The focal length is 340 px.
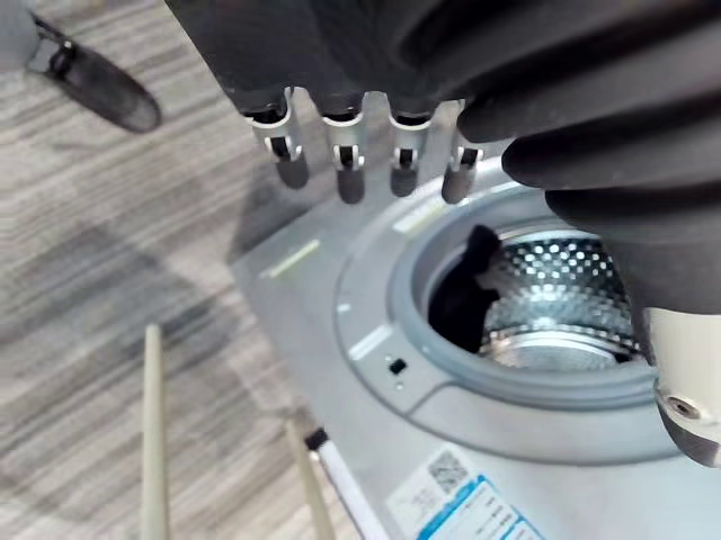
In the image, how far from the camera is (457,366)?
0.975 feet

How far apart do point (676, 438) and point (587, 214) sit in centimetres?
7.9

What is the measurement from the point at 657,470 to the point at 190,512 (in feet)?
3.095

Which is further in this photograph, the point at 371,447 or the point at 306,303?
the point at 306,303

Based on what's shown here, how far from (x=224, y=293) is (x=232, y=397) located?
0.814 feet

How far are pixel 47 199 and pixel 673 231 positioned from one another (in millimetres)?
649

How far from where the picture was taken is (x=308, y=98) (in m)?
0.599

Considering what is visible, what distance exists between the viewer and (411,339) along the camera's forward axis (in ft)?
1.115

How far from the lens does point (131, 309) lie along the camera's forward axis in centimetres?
56.7

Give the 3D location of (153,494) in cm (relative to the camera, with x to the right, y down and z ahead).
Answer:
(-21.8, 21.5, 34.0)

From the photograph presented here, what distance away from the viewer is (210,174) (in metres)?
0.559

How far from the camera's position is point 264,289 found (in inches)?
19.70

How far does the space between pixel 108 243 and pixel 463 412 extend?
1.834 feet

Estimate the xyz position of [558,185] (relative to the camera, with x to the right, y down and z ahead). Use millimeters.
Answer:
(38, -19, 70)

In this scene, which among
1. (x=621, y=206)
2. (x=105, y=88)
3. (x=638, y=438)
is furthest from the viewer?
(x=105, y=88)

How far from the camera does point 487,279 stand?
52.0 centimetres

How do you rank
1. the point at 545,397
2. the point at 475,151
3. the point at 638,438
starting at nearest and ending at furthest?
1. the point at 475,151
2. the point at 638,438
3. the point at 545,397

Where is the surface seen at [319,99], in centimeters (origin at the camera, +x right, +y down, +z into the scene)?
(-1.4, -4.8, 9.1)

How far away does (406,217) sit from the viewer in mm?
506

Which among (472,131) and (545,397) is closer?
(472,131)

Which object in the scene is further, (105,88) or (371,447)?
(105,88)

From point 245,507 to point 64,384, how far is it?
0.556 meters

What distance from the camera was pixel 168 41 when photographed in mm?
475
